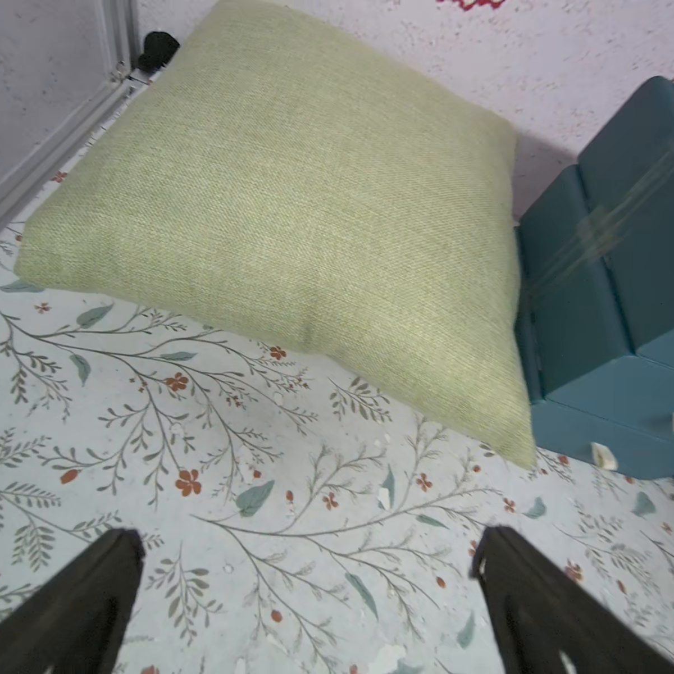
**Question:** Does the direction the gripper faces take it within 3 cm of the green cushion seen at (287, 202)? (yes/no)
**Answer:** No

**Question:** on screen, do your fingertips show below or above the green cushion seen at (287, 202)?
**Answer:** Below.

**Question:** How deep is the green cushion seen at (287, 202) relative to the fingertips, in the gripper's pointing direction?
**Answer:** 18.8 cm.

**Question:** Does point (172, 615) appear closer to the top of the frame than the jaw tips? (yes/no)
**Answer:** No.

